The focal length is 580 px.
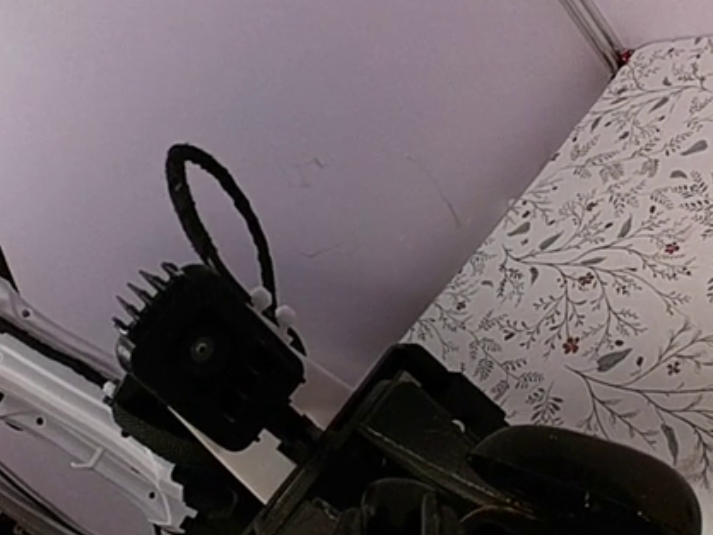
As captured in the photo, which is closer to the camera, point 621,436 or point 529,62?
point 621,436

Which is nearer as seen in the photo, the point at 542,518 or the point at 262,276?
the point at 542,518

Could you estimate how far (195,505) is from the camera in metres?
0.301

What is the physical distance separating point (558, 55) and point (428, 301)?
0.406 meters

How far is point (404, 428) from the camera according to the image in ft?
0.545

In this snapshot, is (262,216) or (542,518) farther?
(262,216)

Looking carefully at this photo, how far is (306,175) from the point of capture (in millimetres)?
690

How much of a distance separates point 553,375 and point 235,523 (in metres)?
0.303

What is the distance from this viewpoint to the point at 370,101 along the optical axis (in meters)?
0.697

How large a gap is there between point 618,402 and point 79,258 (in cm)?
56.6

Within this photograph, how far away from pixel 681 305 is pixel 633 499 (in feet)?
1.291

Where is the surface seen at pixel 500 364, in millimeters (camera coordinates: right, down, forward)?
(136, 94, 541)

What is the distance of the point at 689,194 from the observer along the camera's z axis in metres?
0.488

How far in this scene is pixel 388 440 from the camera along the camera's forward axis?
16.5 centimetres

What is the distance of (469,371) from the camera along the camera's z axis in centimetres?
56.6

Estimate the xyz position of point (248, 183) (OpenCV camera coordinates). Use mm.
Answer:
(-126, -97, 667)

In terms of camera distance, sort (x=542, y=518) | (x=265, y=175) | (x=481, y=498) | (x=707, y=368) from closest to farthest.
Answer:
(x=542, y=518) → (x=481, y=498) → (x=707, y=368) → (x=265, y=175)

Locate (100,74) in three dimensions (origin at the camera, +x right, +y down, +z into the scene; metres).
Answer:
(-0.287, -0.210, 0.581)

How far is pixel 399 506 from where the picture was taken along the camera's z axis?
0.310ft

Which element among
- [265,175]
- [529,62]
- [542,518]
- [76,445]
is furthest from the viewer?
[529,62]

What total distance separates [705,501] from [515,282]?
0.334 meters

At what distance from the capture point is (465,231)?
2.560 feet

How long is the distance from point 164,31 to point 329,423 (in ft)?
1.798
